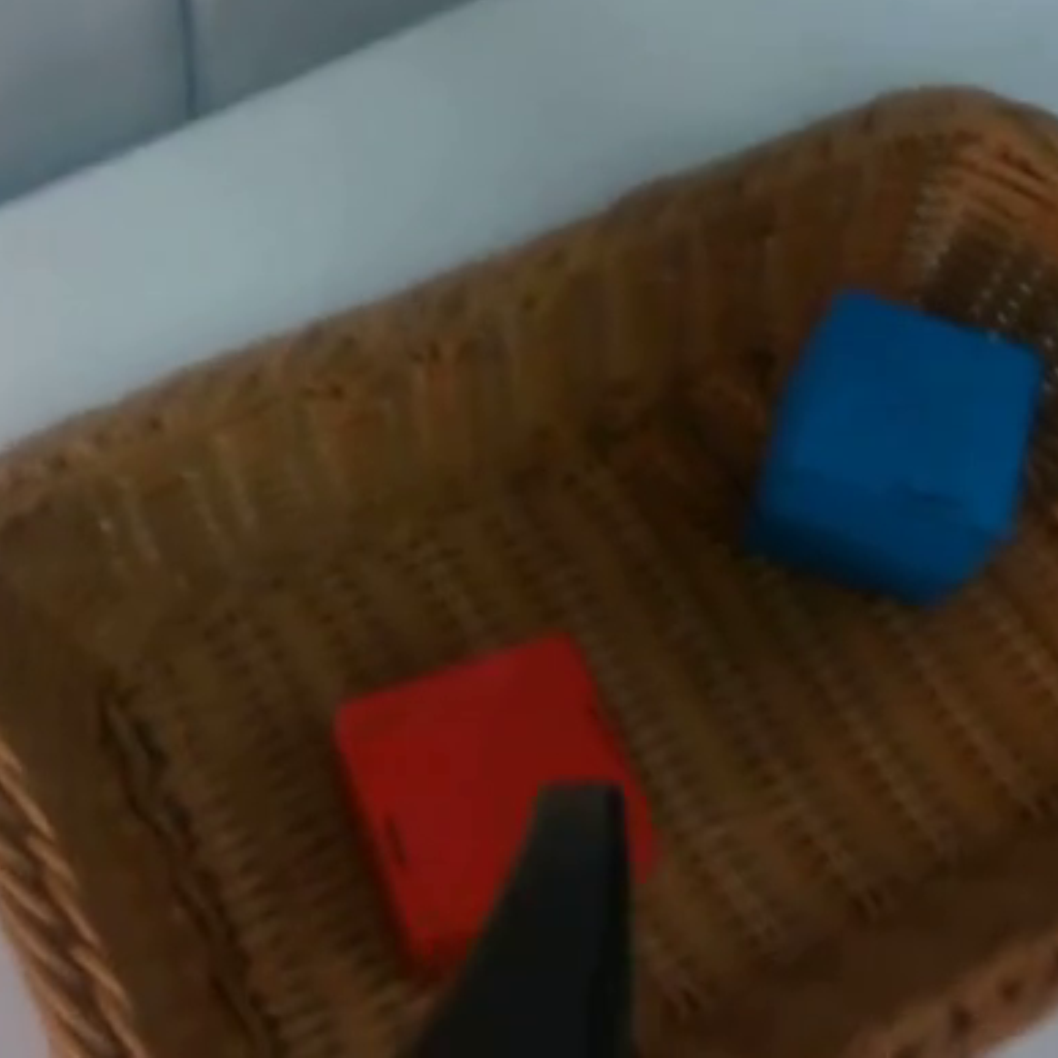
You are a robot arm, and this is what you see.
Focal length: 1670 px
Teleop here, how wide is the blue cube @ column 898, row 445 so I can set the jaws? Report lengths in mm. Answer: 54 millimeters.
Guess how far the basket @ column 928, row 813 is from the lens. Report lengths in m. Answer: 0.385 meters.
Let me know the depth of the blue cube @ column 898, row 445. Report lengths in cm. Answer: 36.7 centimeters.
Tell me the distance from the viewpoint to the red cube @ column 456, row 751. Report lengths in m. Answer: 0.324 meters.
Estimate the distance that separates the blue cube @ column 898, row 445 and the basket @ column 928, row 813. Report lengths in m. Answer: 0.087 meters.
